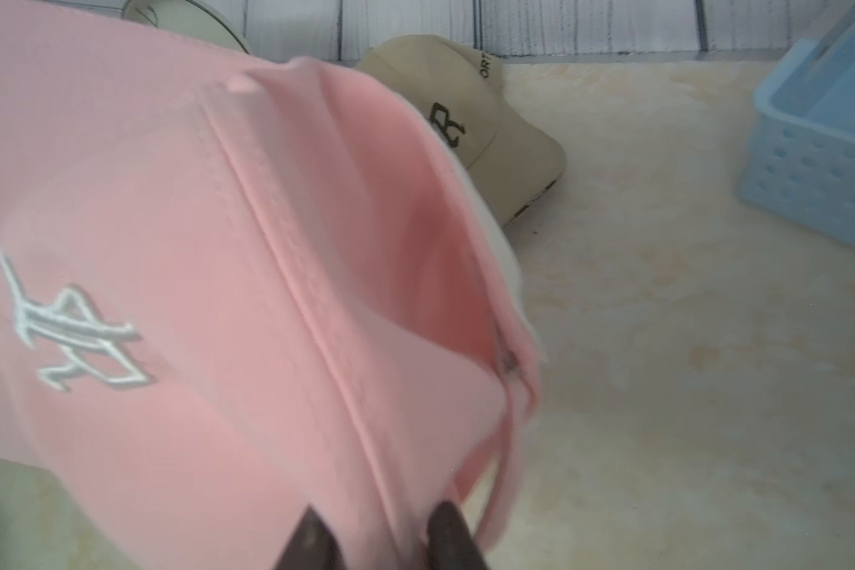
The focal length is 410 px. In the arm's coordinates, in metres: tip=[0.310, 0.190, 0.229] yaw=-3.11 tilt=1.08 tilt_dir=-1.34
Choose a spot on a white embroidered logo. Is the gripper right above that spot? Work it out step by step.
White embroidered logo: at (68, 322)
Spot straight below the gripper: (385, 510)
Offset right in the picture ≈ -0.085 m
Offset up in the picture ≈ 0.044 m
Picture right, in the arm's axes = (cos(yaw), sin(yaw)) = (cos(-3.11), sin(-3.11)) = (-1.000, -0.032)
Picture up, in the arm's axes = (-sin(yaw), cos(yaw)) = (0.032, -1.000)
Move = offset right × picture right + offset up × picture up = -0.085 × (-1.000, -0.032) + 0.044 × (0.032, -1.000) = (0.086, -0.041) m
Target = tip + move = (0.310, 0.190) + (0.086, -0.041) = (0.396, 0.149) m
Length of the move = √(0.086² + (-0.041)²) = 0.095 m
Lined up (within 0.02 m)? 0.095 ≥ 0.02, so no
